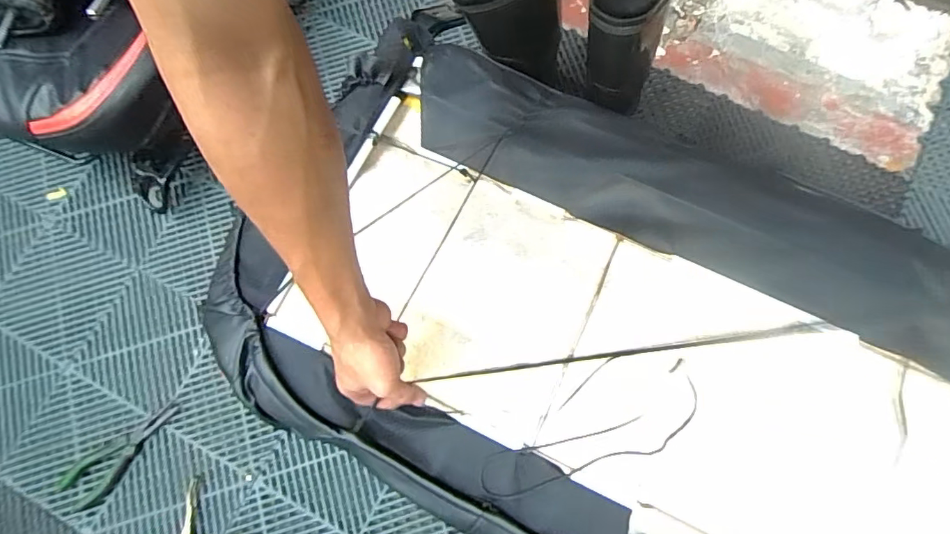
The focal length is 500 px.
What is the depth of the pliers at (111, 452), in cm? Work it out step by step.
Opposite edges: (72, 487), (172, 400)
True span across the view ≈ 21.9 cm
Apparent span = √((172 − 72)² + (487 − 400)²) = 133 px
Distance = focal length × true span ÷ apparent span = 500 × 21.9 ÷ 133 = 82.3 cm
